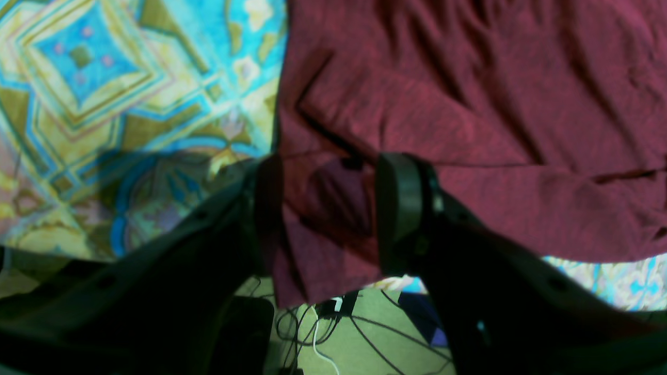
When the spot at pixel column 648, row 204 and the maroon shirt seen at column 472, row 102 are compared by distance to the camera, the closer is the maroon shirt seen at column 472, row 102.
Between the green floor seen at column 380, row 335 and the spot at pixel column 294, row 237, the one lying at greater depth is the green floor seen at column 380, row 335.
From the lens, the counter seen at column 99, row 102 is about 12.6 cm away.
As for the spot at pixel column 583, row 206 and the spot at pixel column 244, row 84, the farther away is the spot at pixel column 583, row 206.
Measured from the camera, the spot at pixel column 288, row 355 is 103.0 cm away.
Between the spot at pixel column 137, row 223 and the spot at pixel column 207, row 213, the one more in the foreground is the spot at pixel column 207, row 213.
